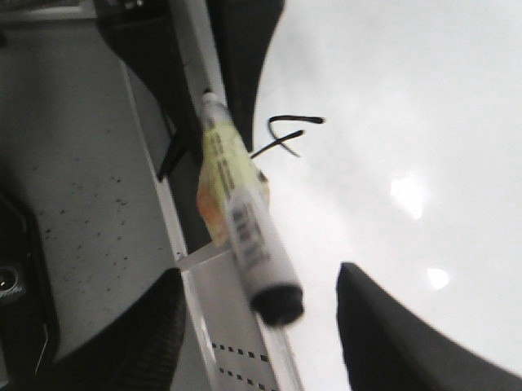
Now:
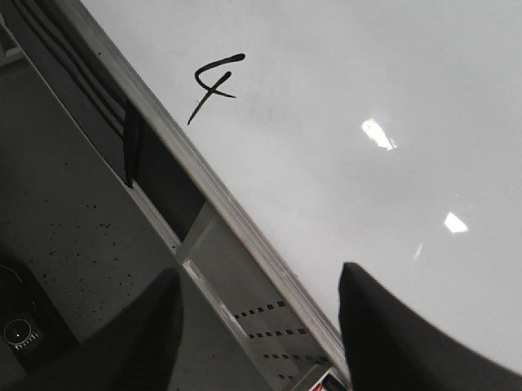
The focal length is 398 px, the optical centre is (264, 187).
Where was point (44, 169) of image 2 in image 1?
[86, 130]
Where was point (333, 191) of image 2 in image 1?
hidden
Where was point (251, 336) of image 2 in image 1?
[221, 370]
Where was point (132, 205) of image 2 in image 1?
[153, 192]
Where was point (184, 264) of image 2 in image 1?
[183, 272]
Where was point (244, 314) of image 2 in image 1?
[222, 347]
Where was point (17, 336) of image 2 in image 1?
[2, 283]
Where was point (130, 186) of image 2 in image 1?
[160, 179]
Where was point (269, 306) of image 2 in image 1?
[250, 354]
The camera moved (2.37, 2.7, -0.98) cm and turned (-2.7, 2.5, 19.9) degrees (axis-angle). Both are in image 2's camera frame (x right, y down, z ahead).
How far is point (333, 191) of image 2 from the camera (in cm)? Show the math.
Same point in image 1: hidden, so can't triangulate
Depth ≈ 28.9 cm
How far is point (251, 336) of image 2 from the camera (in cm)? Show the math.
Same point in image 1: (221, 370)
Lens distortion: small
With the camera's turn undone = (221, 370) rotated by (2.7, -2.5, -19.9) degrees = (265, 355)
Parallax in y = 355 − 336 = 19 px
Pixels from centre = 355 − 187 = 168 px
Depth = (focal length × move down − pixels from centre × move ahead) ÷ parallax = (398 × 2.7 − 168 × (-0.98)) ÷ 19 = (1074.6 − (-164.64)) ÷ 19 = 1239.24 ÷ 19 = 65.2 cm
